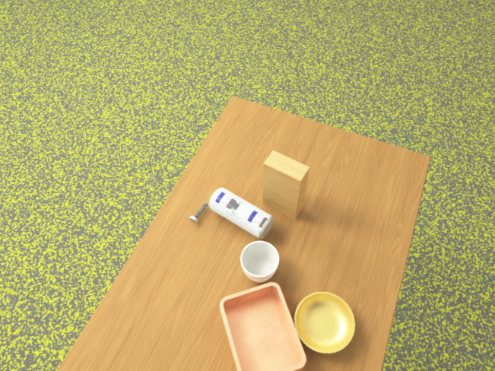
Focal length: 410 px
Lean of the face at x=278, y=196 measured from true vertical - 0°
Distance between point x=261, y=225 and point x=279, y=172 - 0.12 m
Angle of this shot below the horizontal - 57°
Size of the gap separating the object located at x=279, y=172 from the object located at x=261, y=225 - 0.03 m
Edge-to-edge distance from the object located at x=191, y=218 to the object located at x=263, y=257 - 0.13 m
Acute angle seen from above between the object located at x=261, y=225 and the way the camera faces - 54°
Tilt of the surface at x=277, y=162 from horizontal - 0°
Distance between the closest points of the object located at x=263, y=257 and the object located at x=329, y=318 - 0.07 m
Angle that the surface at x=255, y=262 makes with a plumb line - 89°
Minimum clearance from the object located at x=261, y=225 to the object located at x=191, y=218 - 0.01 m
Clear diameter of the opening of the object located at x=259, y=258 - 0.07 m
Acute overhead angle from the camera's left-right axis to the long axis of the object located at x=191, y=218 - 58°
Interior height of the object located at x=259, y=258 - 0.05 m
